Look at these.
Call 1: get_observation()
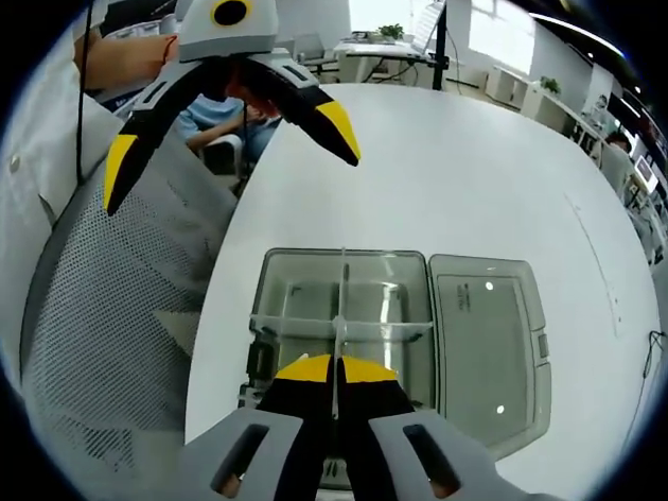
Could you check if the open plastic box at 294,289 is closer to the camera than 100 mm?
No
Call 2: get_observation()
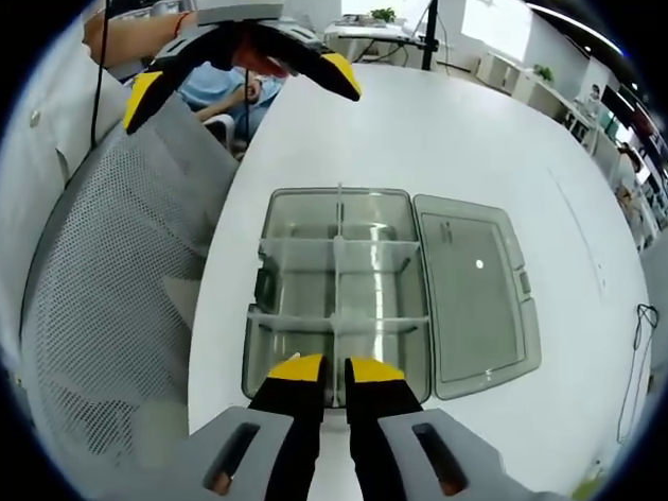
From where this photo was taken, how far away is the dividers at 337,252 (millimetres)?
Approx. 163 mm
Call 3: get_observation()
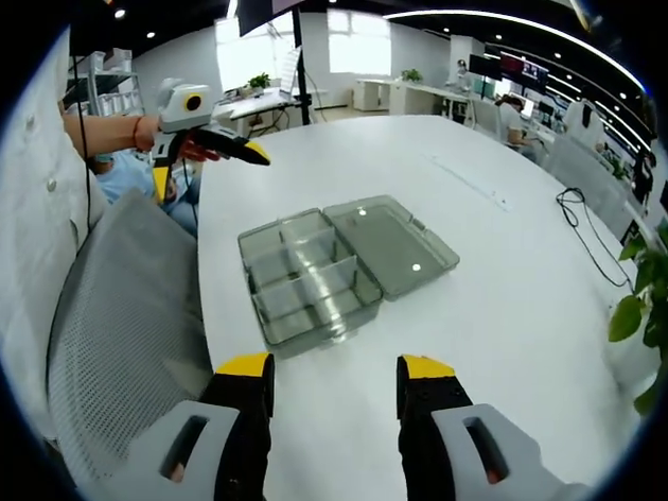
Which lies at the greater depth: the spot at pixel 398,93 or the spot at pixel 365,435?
The spot at pixel 398,93
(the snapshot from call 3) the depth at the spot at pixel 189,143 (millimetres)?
Approx. 249 mm
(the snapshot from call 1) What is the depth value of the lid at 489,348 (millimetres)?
Approx. 127 mm
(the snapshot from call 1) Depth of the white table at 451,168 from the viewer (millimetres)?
Approx. 278 mm
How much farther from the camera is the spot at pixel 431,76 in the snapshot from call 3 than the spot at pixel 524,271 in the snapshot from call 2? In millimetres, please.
3778 mm
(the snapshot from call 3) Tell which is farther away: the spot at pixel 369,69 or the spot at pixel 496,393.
The spot at pixel 369,69
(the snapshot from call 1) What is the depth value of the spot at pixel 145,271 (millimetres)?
Approx. 164 mm
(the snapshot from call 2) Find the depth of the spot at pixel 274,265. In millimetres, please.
Approx. 174 mm
